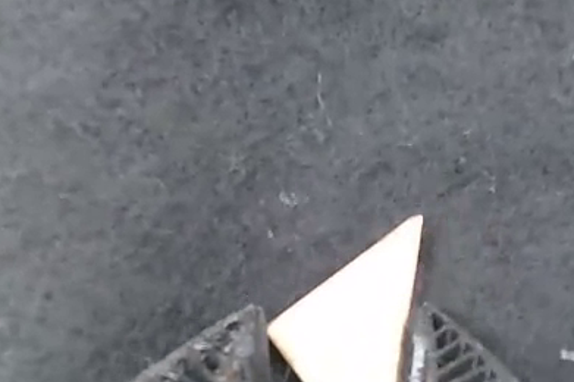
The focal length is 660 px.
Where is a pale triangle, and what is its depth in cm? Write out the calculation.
Pixel: (355, 340)
Opposite edges: (267, 330), (402, 349)
Apparent span = sqrt((402 - 267)**2 + (349 - 330)**2) = 136 px
Physical span ~ 2.5 cm
Depth = focal length * physical span / apparent span = 660 * 2.5 / 136 = 12.1 cm
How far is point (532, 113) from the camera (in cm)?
12.2
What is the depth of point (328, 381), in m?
0.118
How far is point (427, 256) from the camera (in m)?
0.124
